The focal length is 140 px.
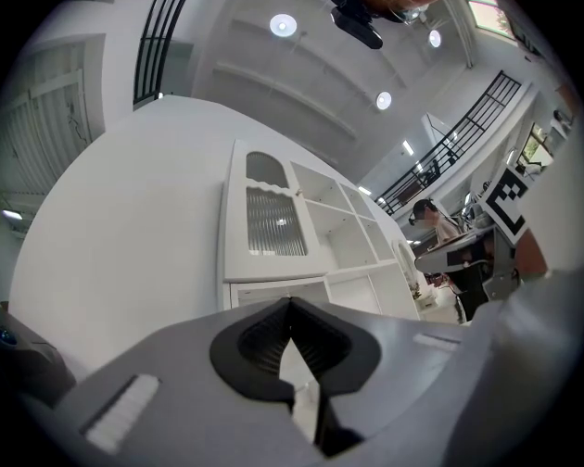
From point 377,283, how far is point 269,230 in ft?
3.016

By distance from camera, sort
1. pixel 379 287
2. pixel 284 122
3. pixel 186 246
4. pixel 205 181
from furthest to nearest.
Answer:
pixel 284 122 → pixel 379 287 → pixel 205 181 → pixel 186 246

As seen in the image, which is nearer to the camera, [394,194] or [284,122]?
[284,122]

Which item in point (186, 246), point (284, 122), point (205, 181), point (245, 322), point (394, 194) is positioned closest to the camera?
point (245, 322)

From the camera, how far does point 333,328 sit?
65 millimetres

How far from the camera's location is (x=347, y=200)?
2.756 ft

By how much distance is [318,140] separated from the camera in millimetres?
4667

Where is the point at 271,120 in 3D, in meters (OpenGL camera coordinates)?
(-0.701, 3.774, -3.897)

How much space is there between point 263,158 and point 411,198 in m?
5.859

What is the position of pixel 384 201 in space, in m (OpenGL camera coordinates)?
(3.863, 1.332, -5.162)

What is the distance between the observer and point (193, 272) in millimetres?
449

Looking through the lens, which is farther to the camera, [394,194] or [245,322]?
[394,194]

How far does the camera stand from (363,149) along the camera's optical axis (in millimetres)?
4886

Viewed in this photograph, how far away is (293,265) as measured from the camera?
0.366 m

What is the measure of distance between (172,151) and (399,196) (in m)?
6.548

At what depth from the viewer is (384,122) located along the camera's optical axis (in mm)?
3839

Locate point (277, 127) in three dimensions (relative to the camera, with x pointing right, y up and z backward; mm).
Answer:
(-499, 3673, -4127)

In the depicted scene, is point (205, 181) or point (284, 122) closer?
point (205, 181)

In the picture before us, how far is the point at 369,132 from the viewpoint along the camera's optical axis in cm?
423.6

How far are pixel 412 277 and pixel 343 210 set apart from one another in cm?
147.7

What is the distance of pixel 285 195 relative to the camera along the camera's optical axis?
0.517 metres

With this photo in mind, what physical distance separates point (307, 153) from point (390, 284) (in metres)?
1.843

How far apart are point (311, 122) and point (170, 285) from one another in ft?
18.447
